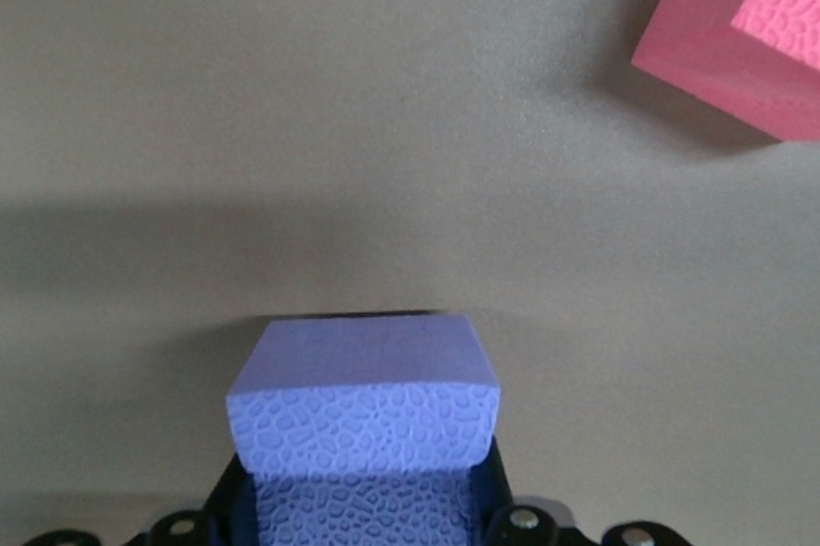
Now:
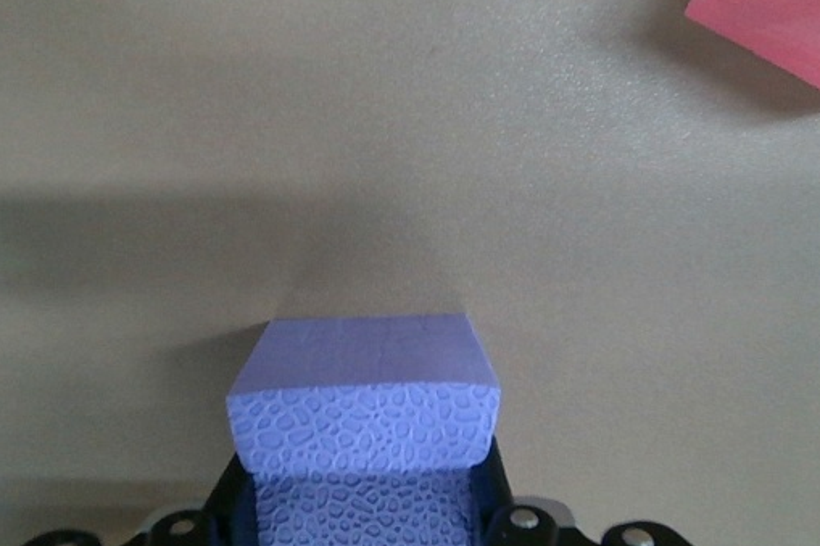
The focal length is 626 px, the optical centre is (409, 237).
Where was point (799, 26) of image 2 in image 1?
[726, 79]
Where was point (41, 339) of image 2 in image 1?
[51, 365]
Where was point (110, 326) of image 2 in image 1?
[114, 353]
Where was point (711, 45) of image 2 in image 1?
[656, 90]
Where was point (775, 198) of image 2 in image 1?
[719, 227]
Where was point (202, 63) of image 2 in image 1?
[193, 115]
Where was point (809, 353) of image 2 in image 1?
[755, 367]
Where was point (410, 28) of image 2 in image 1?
[381, 79]
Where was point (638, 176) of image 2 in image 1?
[593, 209]
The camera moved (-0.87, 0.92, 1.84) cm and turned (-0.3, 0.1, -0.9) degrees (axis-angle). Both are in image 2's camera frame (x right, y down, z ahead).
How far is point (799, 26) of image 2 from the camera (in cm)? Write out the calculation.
Same point in image 1: (726, 79)
Lens distortion: small
Without the rotation = (726, 79) rotated by (0.3, -0.1, 0.9) degrees = (728, 81)
Parallax in x = 728 - 799 = -71 px
Pixels from centre = 728 - 409 = 319 px
Depth = (focal length · move right - pixels from centre · move ahead) / parallax = (626 · (-0.87) - 319 · 1.84) / (-71) = (-544.62 - 586.96) / (-71) = -1131.58 / (-71) = 15.9 cm
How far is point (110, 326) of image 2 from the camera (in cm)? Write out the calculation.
Same point in image 1: (114, 353)
Lens distortion: small
Without the rotation = (114, 353) rotated by (0.3, -0.1, 0.9) degrees = (111, 345)
Parallax in y = 345 - 326 = 19 px
Pixels from centre = 345 - 237 = 108 px
Depth = (focal length · move down - pixels from centre · move ahead) / parallax = (626 · 0.92 - 108 · 1.84) / 19 = (575.92 - 198.72) / 19 = 377.2 / 19 = 19.9 cm
